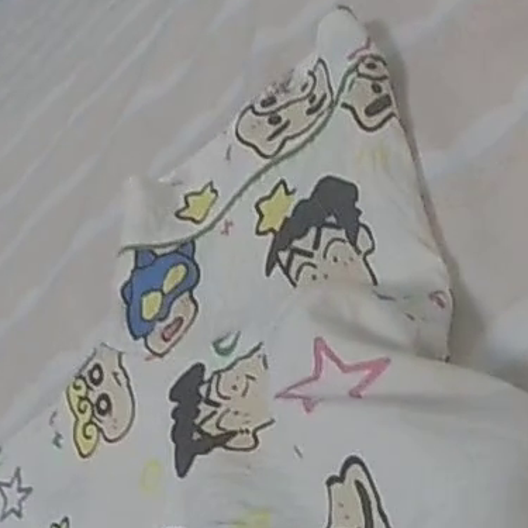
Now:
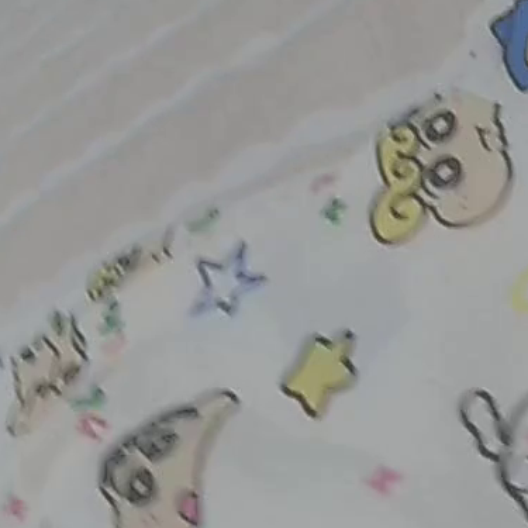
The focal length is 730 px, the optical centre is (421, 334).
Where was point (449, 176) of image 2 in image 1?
[105, 407]
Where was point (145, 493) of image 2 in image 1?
out of view
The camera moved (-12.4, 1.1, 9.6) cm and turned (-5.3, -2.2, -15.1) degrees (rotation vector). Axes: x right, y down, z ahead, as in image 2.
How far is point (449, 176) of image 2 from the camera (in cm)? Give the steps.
Same point in image 1: (105, 407)
Lens distortion: too large to triangulate
Depth: about 18.9 cm
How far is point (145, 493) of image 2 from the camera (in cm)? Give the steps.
Same point in image 1: out of view, so can't triangulate
Depth: about 18.6 cm
